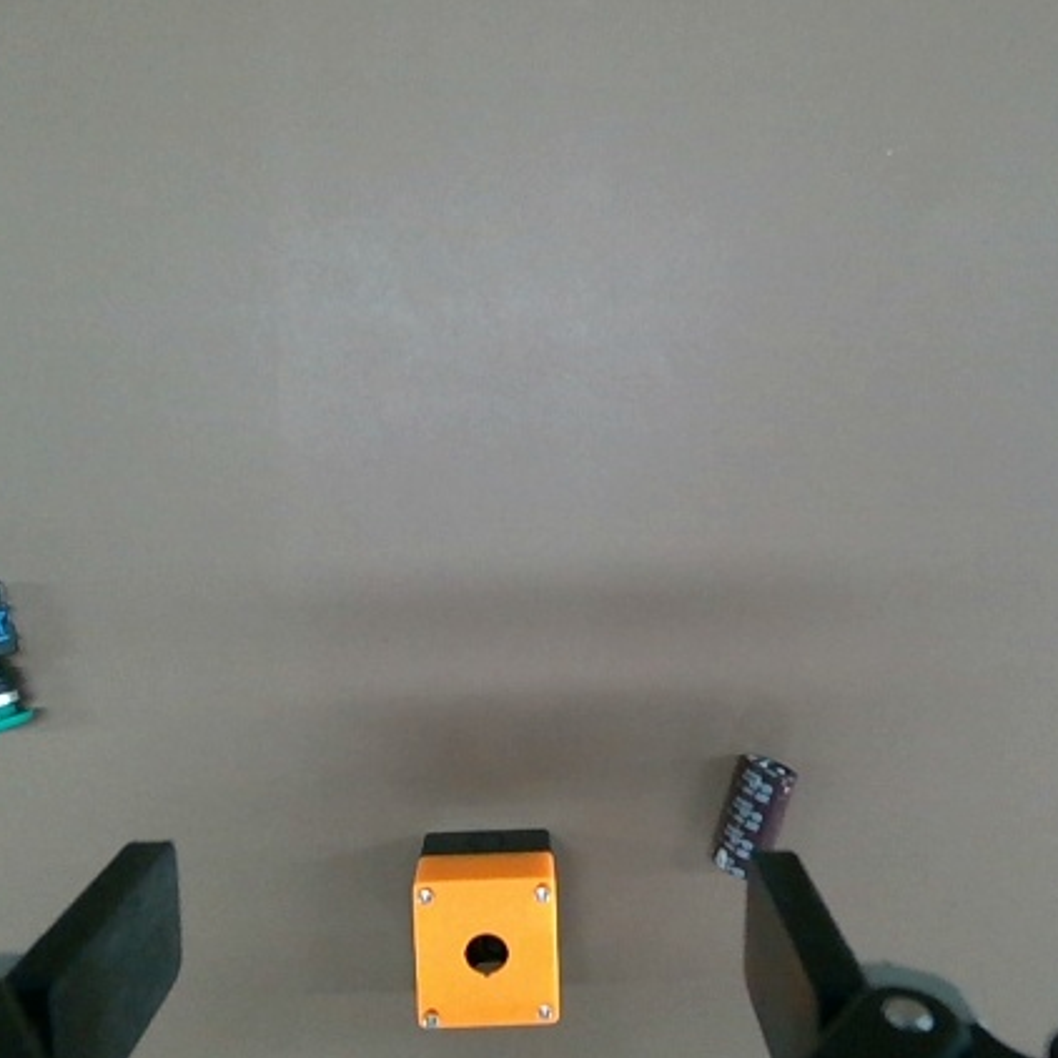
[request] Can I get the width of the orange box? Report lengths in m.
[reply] approx. 0.073 meters
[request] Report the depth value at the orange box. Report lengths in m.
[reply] approx. 0.488 meters
